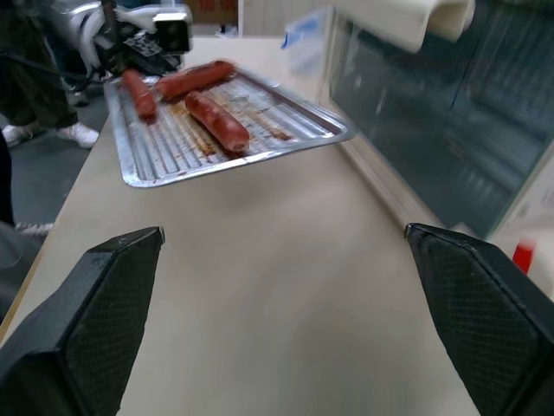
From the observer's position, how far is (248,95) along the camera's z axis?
0.312m

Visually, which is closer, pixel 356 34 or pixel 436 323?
pixel 436 323

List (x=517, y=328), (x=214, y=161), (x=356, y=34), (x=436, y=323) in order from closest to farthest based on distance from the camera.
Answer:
1. (x=517, y=328)
2. (x=436, y=323)
3. (x=214, y=161)
4. (x=356, y=34)

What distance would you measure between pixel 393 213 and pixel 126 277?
263mm

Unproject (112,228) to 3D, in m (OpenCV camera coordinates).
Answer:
(-0.123, 0.016, 0.262)

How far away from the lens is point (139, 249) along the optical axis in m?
0.084

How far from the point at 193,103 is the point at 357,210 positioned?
0.167m

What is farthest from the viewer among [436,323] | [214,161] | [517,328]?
[214,161]

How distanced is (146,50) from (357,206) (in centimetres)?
26.1

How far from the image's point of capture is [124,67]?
1.139 feet

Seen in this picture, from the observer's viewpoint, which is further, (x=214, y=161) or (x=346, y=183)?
(x=346, y=183)

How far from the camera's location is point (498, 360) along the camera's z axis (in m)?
0.063

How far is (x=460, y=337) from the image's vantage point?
2.91 inches

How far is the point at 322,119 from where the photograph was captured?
0.267 m

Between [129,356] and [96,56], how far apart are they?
36.3cm

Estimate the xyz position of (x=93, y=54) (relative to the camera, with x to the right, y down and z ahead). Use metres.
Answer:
(-0.184, -0.158, 0.348)

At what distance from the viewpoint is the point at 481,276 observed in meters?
0.068

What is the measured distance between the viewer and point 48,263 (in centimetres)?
24.0

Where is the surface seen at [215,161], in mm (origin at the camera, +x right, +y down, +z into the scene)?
(-37, -30, 222)

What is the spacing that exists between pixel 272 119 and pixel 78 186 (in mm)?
177

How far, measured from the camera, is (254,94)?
0.313 metres

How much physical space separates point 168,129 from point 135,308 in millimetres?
210
